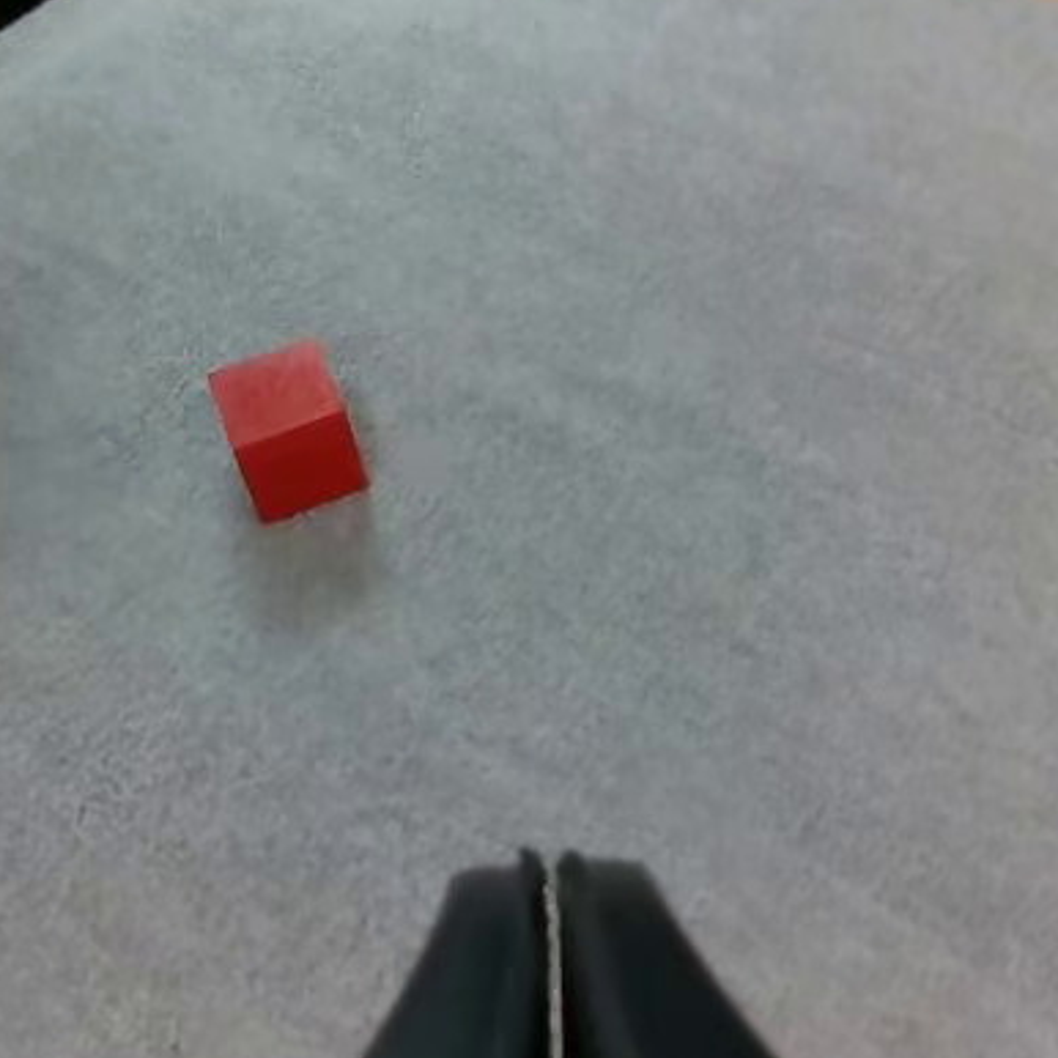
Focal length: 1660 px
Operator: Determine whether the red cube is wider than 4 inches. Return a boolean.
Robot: False
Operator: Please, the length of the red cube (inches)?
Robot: Somewhere around 2.1 inches.
